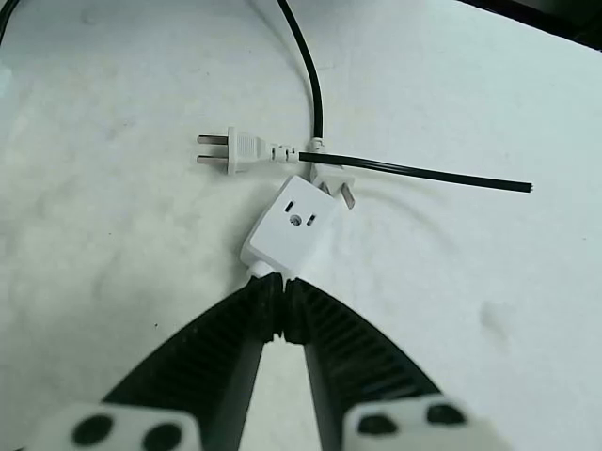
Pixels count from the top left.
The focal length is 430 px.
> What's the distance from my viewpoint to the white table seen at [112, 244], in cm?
Depth: 20.9 centimeters.
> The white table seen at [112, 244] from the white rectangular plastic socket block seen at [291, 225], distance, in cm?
It's about 8.8 centimeters.
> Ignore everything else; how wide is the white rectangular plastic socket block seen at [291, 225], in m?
Roughly 0.032 meters.
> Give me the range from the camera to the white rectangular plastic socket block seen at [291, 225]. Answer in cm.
The white rectangular plastic socket block seen at [291, 225] sits about 22.0 centimeters away.
